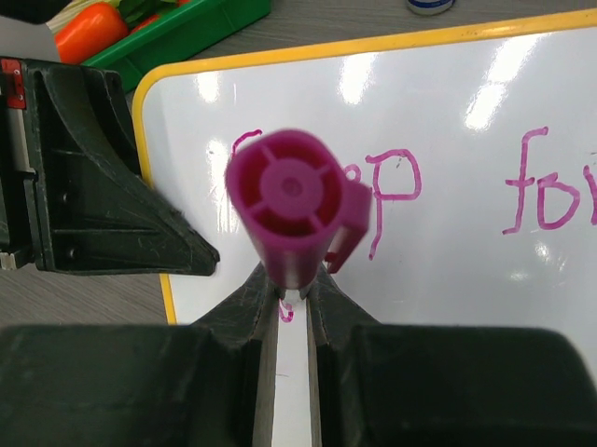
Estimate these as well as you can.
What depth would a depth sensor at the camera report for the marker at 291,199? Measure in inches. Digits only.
2.3
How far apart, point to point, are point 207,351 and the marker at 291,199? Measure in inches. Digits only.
1.0
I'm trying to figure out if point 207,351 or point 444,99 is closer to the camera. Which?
point 207,351
